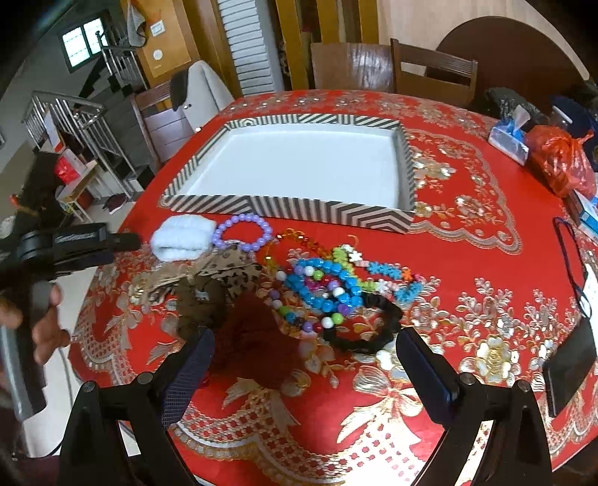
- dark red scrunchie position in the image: (258, 336)
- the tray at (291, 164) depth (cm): 32.0
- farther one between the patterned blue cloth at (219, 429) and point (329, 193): not found
